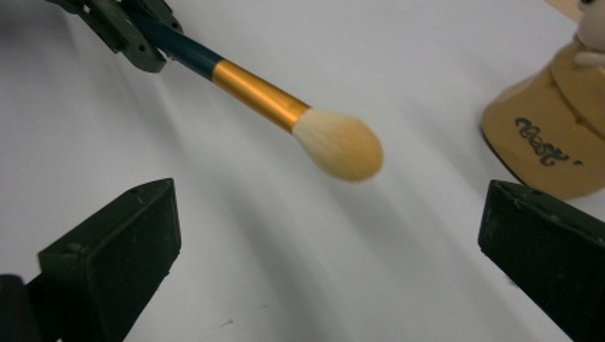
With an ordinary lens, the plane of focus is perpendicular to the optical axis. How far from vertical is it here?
63 deg
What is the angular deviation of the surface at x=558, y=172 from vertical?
1 deg
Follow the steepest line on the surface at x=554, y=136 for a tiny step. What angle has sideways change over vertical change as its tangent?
4 deg
